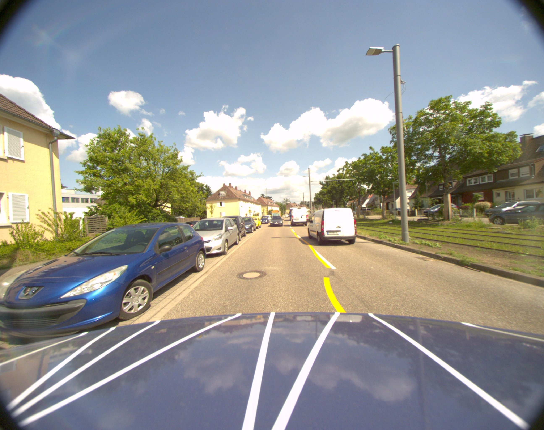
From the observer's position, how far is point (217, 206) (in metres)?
51.0

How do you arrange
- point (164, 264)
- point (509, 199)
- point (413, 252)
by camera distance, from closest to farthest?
point (164, 264), point (413, 252), point (509, 199)

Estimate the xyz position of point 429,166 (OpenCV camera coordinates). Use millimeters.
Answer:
(16866, -5429, 20648)

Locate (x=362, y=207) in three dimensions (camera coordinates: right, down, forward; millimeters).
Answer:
(34522, -3516, 73462)

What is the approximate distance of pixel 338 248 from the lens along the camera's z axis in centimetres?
927

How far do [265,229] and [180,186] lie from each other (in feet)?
32.5

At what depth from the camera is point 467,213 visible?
2510 centimetres

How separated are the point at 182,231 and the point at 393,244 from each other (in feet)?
30.6

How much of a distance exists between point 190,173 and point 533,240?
1043 inches

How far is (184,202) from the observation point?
830 inches

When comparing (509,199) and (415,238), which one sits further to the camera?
(509,199)

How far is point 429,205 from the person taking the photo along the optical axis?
32542mm

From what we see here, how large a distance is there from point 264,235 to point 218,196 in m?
38.8

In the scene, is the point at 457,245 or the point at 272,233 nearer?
the point at 457,245

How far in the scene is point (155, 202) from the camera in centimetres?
2007

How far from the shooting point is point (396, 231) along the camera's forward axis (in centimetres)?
1586

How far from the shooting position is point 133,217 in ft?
44.6

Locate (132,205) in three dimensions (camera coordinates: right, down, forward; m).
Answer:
(-11.31, -0.95, 15.38)

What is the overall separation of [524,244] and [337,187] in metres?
38.4

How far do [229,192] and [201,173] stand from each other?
91.8 feet

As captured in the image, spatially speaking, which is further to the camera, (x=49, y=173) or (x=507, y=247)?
(x=49, y=173)

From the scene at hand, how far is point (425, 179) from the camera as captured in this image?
19.0m

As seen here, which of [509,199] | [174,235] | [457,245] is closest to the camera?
[174,235]
